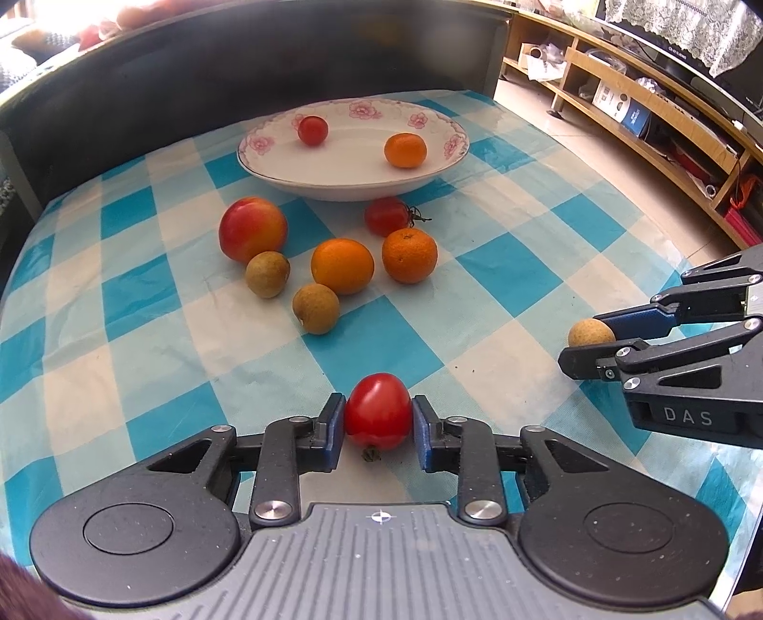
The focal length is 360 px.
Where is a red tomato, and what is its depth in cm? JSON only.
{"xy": [377, 412], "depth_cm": 13.6}
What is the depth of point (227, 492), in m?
0.079
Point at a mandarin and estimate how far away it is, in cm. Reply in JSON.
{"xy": [340, 263], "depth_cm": 18.7}
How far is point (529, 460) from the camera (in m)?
0.085
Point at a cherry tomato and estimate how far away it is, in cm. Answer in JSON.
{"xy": [314, 130], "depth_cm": 27.3}
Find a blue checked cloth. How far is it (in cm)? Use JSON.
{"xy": [136, 338], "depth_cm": 17.5}
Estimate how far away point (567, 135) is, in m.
1.001
